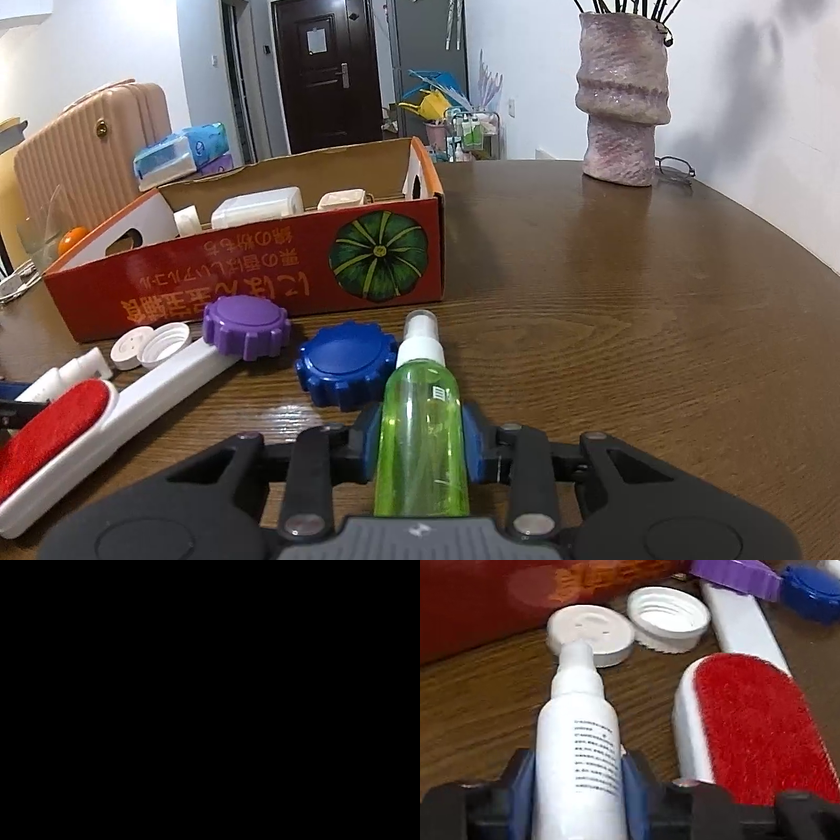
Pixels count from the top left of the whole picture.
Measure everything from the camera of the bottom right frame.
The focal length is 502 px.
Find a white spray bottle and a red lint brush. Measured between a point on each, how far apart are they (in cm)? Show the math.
White spray bottle: at (578, 769), depth ~ 13.2 cm
Red lint brush: at (757, 722), depth ~ 17.0 cm
Difference across the image ~ 6.4 cm
Depth difference = 17.0 - 13.2 = 3.8 cm
Straight-line distance = sqrt(difference across the image**2 + depth difference**2) = sqrt(6.4**2 + 3.8**2) = 7.4 cm
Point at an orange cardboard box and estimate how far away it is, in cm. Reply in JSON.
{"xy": [556, 574], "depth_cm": 23.7}
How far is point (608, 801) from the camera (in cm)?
12.6
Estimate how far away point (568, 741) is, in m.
0.141
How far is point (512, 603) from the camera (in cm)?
23.0
